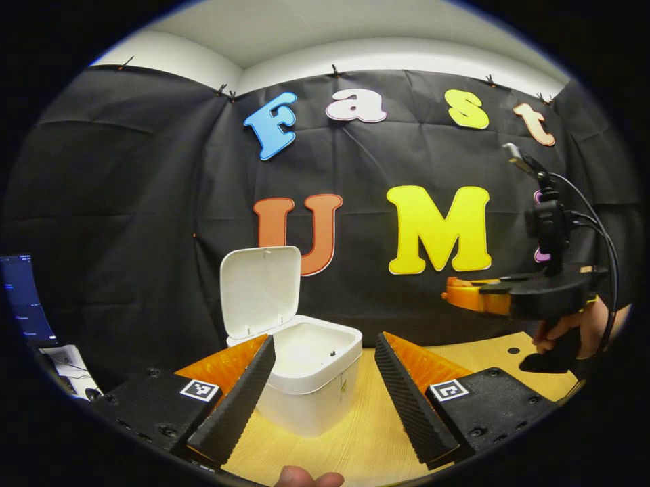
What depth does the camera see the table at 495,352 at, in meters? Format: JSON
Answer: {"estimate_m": 0.490}
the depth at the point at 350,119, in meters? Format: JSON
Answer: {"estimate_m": 0.678}
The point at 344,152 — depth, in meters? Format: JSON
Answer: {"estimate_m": 0.677}
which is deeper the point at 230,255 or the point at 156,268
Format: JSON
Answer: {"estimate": "point at 156,268"}
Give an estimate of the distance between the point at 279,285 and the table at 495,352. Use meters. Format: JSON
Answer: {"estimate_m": 0.772}
